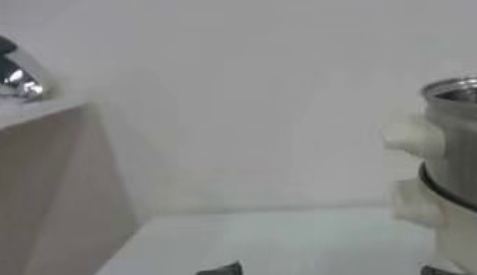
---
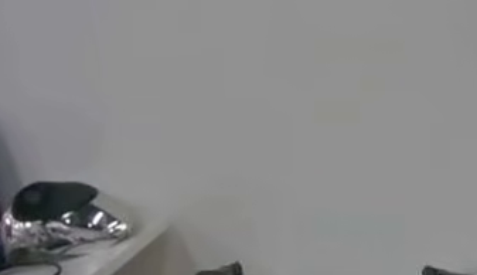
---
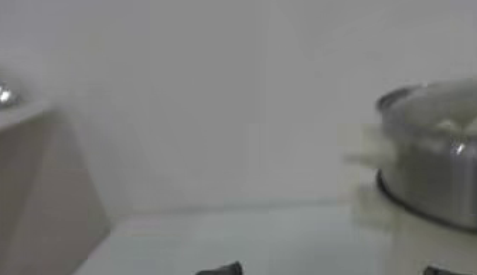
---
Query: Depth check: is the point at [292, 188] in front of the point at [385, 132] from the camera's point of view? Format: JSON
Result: {"answer": false}
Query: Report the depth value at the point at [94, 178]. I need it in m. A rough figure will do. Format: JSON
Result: {"answer_m": 0.82}
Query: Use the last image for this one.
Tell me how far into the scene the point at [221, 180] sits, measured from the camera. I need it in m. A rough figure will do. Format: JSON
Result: {"answer_m": 0.79}
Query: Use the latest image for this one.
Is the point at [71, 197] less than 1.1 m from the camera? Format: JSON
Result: {"answer": true}
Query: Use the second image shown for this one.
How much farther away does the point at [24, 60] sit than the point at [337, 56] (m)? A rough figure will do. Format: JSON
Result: {"answer_m": 0.13}
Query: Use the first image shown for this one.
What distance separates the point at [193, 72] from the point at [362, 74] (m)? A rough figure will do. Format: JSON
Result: {"answer_m": 0.26}
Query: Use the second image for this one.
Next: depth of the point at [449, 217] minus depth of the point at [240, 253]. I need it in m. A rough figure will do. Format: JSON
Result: {"answer_m": -0.10}
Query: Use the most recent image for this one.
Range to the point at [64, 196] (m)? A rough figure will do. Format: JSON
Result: {"answer_m": 0.83}
